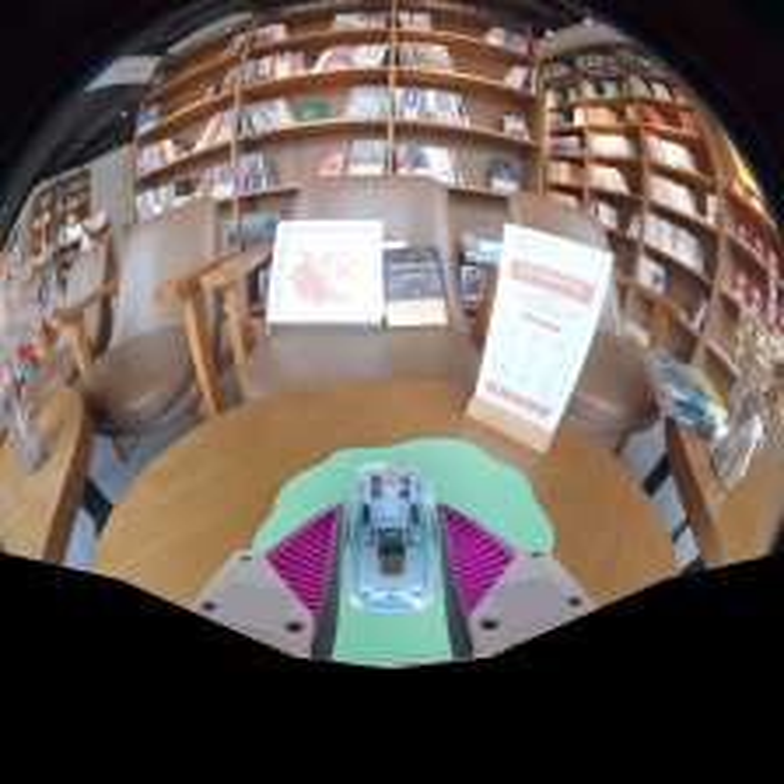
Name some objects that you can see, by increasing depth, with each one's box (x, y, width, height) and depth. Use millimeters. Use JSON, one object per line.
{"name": "white menu sign", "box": [469, 224, 143, 228], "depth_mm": 239}
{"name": "green mat", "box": [252, 438, 301, 227], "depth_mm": 280}
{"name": "brown leather chair", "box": [508, 192, 154, 246], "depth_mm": 555}
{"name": "brown leather chair", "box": [60, 200, 160, 238], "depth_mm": 591}
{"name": "white framed picture", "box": [266, 220, 119, 106], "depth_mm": 741}
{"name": "dark blue book", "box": [385, 245, 63, 81], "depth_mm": 759}
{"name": "brown leather chair", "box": [203, 175, 277, 224], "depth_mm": 766}
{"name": "dark blue book", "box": [490, 158, 28, 34], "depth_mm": 1409}

